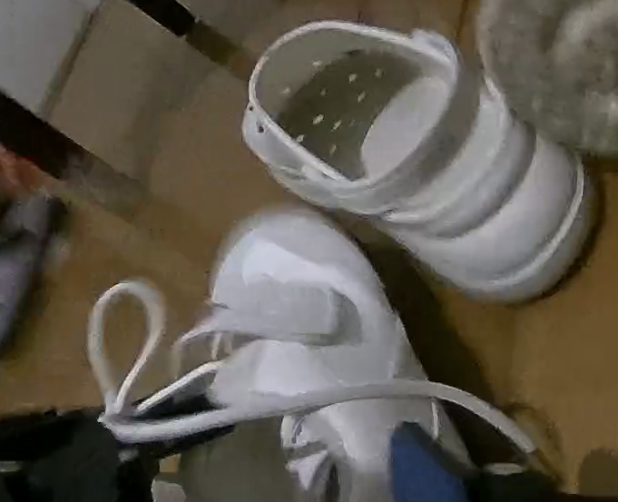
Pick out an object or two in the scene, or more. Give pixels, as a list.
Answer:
- held sneaker (312, 357)
- clog (430, 157)

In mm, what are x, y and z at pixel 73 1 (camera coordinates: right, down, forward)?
(-681, -746, 1827)

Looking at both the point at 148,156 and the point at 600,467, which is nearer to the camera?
the point at 600,467

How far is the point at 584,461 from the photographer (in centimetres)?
19.6

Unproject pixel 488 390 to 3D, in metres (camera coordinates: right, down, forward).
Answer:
(0.067, 0.051, 0.242)

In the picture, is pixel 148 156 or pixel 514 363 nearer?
pixel 514 363

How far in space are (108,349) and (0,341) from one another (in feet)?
1.17

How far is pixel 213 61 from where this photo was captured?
2.444 feet

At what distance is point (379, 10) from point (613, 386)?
361 millimetres

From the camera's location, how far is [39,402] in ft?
2.04

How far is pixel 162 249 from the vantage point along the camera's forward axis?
0.57 metres

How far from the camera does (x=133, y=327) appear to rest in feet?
1.76

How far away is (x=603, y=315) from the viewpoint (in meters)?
0.22

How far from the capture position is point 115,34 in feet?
4.66

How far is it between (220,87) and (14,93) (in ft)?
3.56

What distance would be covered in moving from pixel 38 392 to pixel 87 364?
0.355ft

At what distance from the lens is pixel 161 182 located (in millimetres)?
664

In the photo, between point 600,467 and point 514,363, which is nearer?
point 600,467
